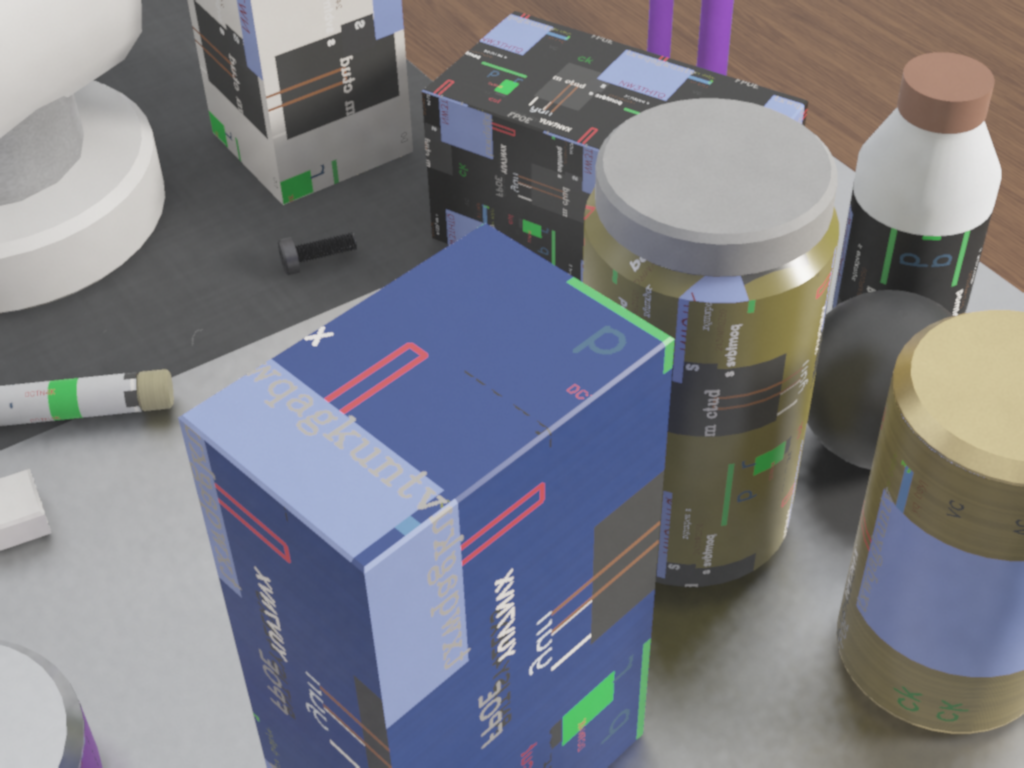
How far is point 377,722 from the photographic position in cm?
33.7

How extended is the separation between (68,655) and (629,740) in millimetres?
185

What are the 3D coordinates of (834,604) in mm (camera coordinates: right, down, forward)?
(107, 73, 494)

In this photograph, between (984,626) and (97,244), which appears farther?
(97,244)

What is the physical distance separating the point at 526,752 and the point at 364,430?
12.3cm

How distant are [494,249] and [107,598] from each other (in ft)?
0.712

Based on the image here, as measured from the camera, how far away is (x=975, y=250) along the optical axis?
1.743 feet

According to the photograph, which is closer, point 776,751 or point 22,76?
point 776,751

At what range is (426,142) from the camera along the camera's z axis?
23.59 inches

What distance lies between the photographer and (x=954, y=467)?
38.1cm

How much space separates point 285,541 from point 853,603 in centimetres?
20.7

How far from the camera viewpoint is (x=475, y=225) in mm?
614

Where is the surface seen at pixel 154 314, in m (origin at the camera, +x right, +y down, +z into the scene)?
(-0.146, -0.028, 0.605)

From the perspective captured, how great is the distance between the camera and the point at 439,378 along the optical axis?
334 mm

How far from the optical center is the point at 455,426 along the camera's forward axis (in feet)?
1.060

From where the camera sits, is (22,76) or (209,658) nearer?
(209,658)

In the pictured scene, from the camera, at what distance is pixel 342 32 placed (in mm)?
618
